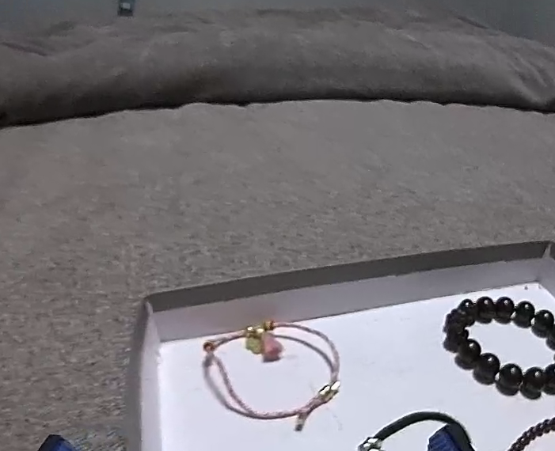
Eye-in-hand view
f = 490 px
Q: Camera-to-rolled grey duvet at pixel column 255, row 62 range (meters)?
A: It's about 0.756 metres away.
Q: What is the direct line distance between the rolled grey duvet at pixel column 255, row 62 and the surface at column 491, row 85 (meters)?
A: ~0.428 metres
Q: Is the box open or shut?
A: Open
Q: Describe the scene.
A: A shallow white box holding several bracelets sits on a greyish-brown fabric surface. Among them are a pink braided bracelet with charms and a dark beaded one. Behind the box, a thick fold of similar soft fabric runs across the view.
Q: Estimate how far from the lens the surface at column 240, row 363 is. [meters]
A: Approximately 0.264 metres.
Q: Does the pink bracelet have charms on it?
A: Yes, the pink bracelet has small charms on it.
